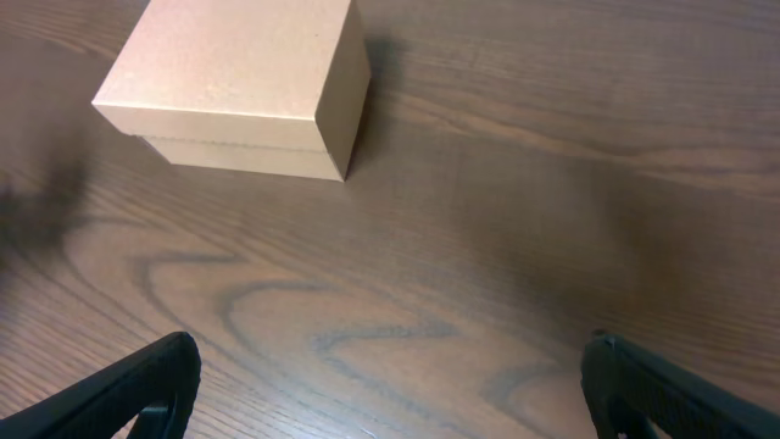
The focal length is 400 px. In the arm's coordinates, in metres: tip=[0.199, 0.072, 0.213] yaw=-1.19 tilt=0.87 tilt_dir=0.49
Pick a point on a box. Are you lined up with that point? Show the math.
Box: at (237, 81)
Going straight down, the gripper lands at: (427, 389)
Offset right in the image ≈ -0.133 m
Offset up in the image ≈ 0.216 m
Image right, in the arm's axes = (cos(yaw), sin(yaw)) = (cos(-1.19), sin(-1.19)) = (0.372, -0.928)
Image up, in the arm's axes = (-sin(yaw), cos(yaw)) = (0.928, 0.372)
Move = offset right * image right + offset up * image up = -0.133 * (0.372, -0.928) + 0.216 * (0.928, 0.372) = (0.151, 0.204) m
Goal = tip + move = (0.199, 0.072) + (0.151, 0.204) = (0.350, 0.276) m
Length of the move = sqrt(0.151^2 + 0.204^2) = 0.254 m
Lined up (within 0.02 m)? 0.254 >= 0.02, so no
